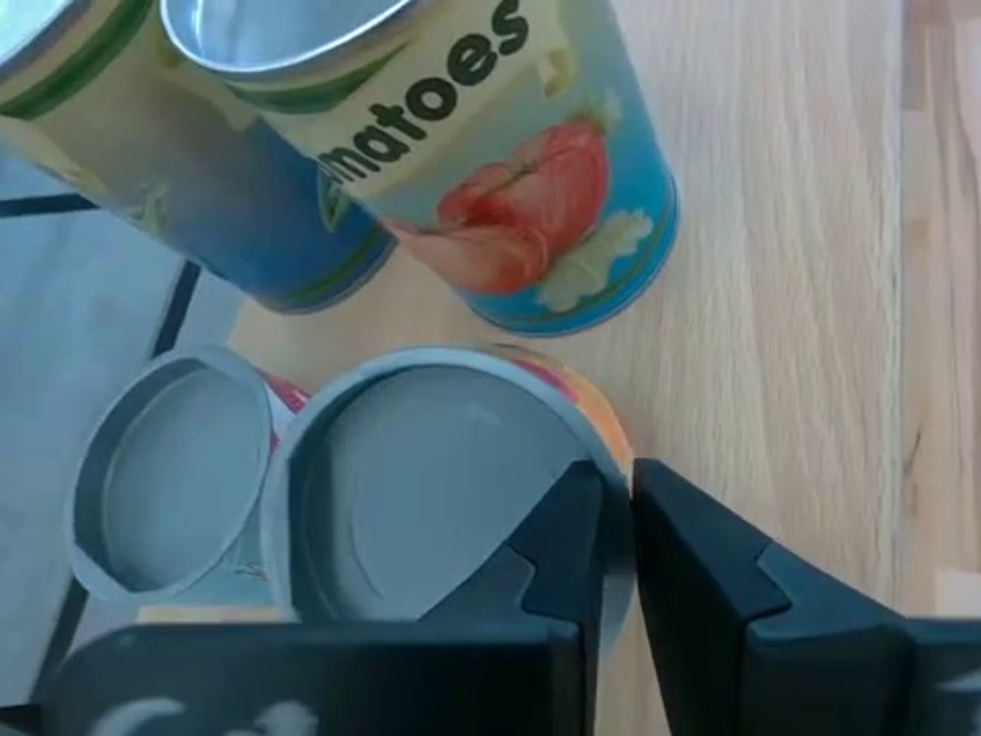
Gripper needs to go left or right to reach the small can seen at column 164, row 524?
left
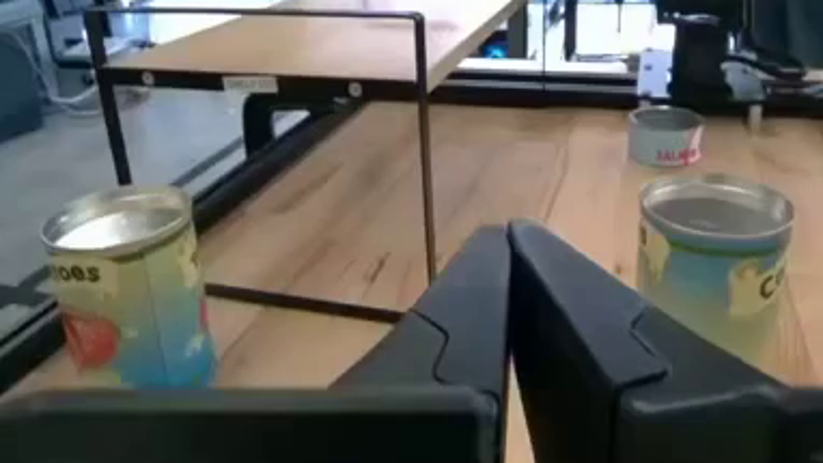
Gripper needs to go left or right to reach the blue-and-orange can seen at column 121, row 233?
left
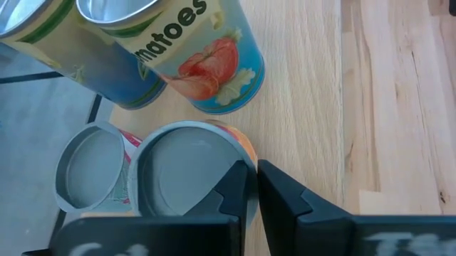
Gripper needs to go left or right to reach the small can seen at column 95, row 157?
left
